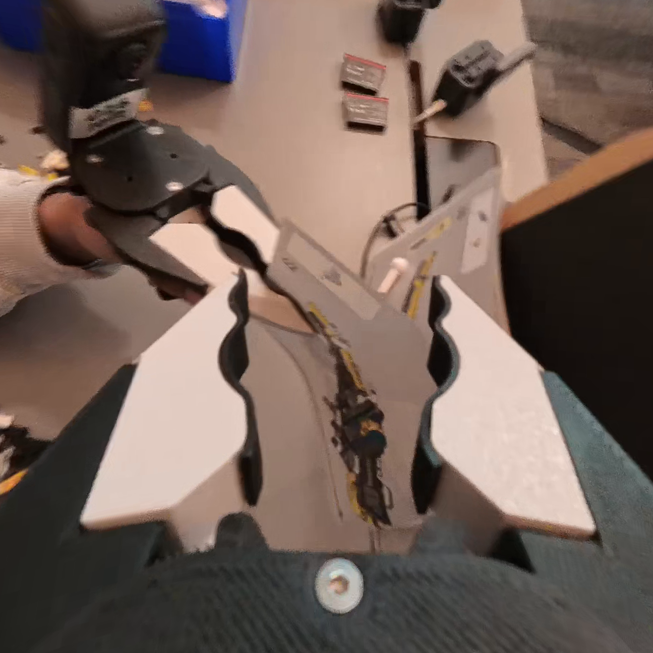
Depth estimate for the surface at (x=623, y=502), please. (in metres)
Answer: roughly 0.063 m
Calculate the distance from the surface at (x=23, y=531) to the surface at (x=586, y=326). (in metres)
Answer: roughly 0.185 m
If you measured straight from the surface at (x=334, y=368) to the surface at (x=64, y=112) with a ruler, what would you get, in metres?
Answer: roughly 0.184 m
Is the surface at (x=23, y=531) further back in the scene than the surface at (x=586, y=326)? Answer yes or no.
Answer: no
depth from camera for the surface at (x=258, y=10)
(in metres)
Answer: roughly 0.515 m
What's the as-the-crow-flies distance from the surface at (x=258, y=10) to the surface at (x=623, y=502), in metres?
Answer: roughly 0.650 m
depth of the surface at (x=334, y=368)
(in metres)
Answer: roughly 0.218 m
